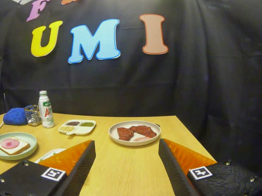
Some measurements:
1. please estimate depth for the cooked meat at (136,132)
52.0cm.
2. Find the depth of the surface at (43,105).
51.9cm.
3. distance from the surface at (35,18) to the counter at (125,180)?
140.7cm.
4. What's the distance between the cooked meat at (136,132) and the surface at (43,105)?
44.6cm.
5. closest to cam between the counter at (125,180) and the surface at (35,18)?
The counter at (125,180).
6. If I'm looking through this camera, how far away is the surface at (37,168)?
6.5cm.
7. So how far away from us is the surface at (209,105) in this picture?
71.1cm.
